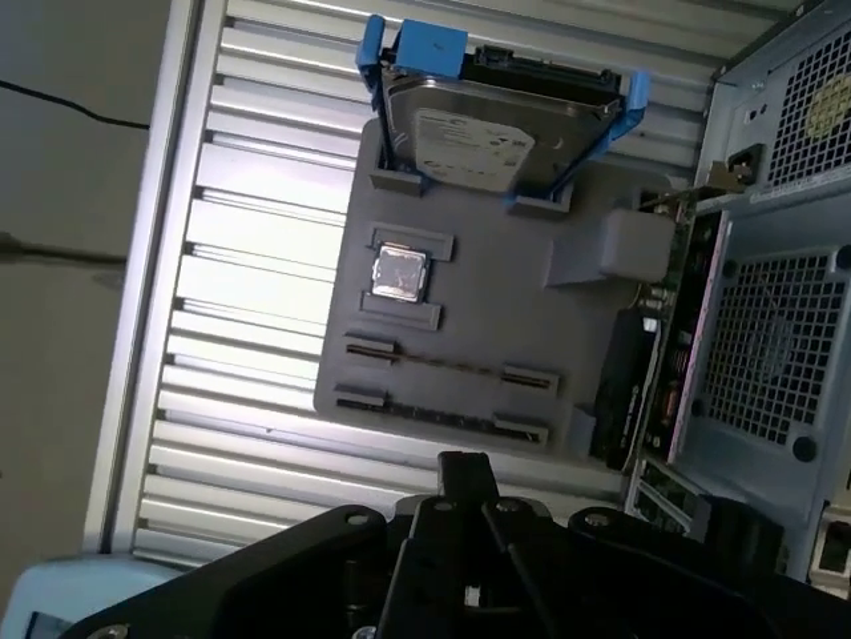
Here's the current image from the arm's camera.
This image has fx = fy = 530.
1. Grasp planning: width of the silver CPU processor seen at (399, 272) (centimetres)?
3.6
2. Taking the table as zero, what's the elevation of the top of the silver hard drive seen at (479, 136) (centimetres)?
15.2
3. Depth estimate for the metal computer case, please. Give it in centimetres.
24.7
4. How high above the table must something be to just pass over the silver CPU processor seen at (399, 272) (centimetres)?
2.0
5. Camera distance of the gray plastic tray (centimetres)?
36.2
